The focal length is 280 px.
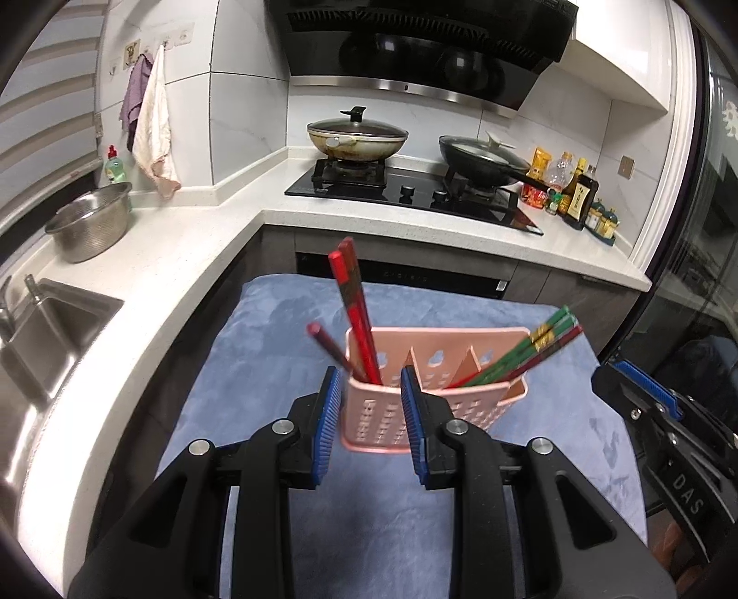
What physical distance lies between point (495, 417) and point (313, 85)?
1.213m

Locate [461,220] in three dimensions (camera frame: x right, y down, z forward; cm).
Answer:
(24.2, -21.1, 70.8)

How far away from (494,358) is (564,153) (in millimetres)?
1155

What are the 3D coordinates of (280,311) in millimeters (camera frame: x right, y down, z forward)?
(-146, 19, 448)

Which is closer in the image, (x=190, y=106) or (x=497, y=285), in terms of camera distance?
(x=190, y=106)

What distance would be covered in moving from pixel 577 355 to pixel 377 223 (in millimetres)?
523

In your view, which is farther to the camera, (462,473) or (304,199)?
(304,199)

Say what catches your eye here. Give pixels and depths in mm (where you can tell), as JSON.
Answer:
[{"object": "pink holder", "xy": [420, 367]}, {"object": "blue cloth", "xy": [590, 453], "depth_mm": 281}]

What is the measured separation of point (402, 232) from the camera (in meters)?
0.652

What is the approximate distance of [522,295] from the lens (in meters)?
0.760

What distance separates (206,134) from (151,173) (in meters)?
0.184

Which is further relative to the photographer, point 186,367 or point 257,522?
point 186,367

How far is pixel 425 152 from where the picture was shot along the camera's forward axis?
3.429 feet

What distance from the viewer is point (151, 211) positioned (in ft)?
1.972

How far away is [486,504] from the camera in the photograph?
4.8cm

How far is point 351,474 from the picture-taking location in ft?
0.890

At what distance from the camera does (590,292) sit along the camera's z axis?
72.4 cm

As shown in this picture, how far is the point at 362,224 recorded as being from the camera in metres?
0.645
